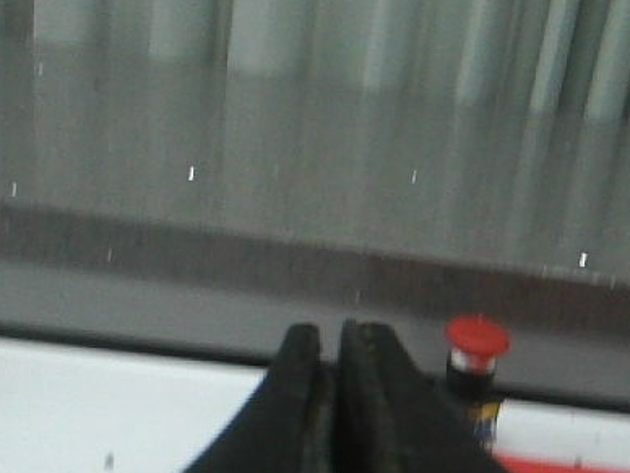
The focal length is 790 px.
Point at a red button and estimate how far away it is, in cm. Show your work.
Pixel: (474, 334)
Edges: (447, 336), (507, 336)
Size in pixels = 507 - 447 = 60 px
True size ≈ 3.6 cm
Depth = focal length * true size / size in pixels = 790 * 3.6 / 60 = 47.4 cm
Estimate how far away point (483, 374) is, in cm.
46.7
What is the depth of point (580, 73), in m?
1.163
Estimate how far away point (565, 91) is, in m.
1.173
